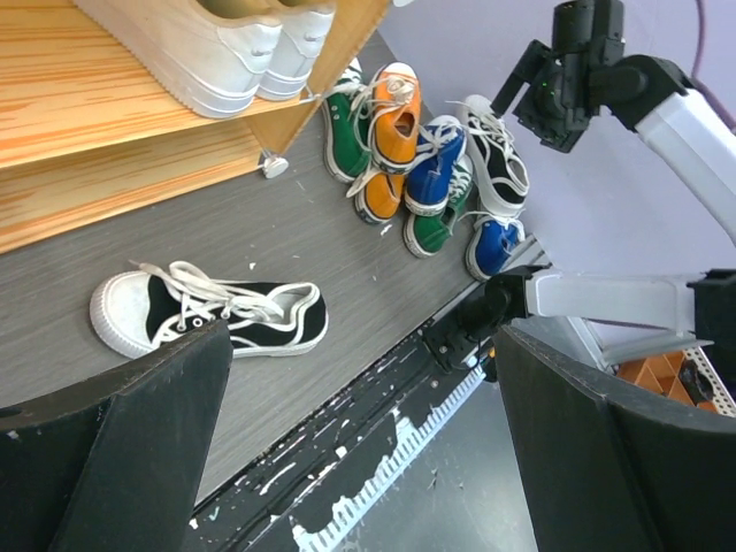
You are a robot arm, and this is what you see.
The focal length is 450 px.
Comparing how far the spot at [62, 311] and the spot at [542, 476] are from the camera, the farther is the spot at [62, 311].
Measured in 3D, the distance from the spot at [82, 362] to the spot at [542, 476] is 45 centimetres.
The spot at [82, 362] has a depth from the camera of 43 centimetres.
Comparing the spot at [558, 79] with the spot at [116, 319], the nearer to the camera is the spot at [116, 319].
The estimated depth of the spot at [472, 270] from the camera is 78 centimetres.
